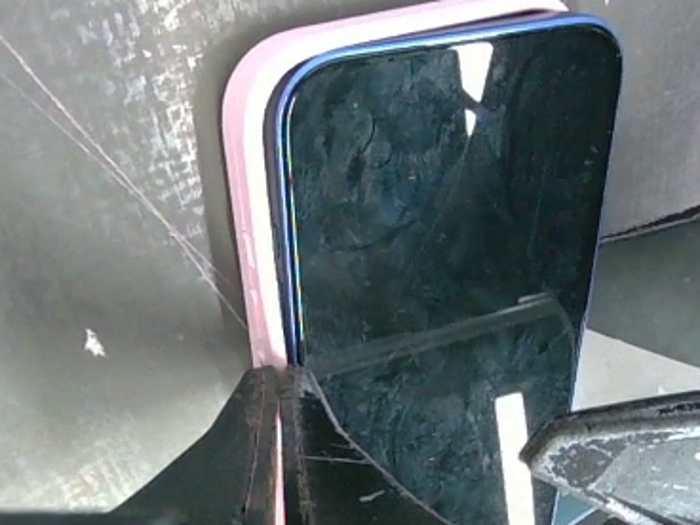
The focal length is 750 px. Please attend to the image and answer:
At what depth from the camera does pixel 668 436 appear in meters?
0.131

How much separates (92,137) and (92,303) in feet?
0.098

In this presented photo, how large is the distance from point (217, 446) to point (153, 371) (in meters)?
0.046

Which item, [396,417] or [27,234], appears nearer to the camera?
[27,234]

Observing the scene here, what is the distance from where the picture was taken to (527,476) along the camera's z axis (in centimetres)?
18.5

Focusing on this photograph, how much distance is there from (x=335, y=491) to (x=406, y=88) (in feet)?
0.240

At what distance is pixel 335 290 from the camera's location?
13.9 cm

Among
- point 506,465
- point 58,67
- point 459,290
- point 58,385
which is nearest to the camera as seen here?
point 58,67

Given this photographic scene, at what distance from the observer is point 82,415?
5.36 inches

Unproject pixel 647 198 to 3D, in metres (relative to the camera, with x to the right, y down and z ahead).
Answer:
(0.080, -0.017, 0.210)

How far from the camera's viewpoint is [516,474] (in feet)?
0.599

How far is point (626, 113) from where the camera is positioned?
0.191 meters

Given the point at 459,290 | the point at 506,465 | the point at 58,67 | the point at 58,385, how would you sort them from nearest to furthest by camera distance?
the point at 58,67, the point at 58,385, the point at 459,290, the point at 506,465

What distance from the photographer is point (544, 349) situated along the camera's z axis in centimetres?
17.1

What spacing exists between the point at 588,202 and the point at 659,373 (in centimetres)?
11.6

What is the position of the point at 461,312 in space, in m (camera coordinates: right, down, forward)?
(0.022, 0.010, 0.156)

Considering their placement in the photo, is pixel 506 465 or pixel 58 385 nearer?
pixel 58 385

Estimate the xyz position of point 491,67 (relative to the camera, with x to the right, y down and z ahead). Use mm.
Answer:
(25, -34, 136)

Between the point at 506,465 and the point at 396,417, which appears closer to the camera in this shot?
the point at 396,417

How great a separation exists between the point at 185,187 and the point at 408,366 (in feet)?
0.193

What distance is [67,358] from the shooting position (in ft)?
0.426

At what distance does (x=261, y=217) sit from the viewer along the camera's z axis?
0.429 ft
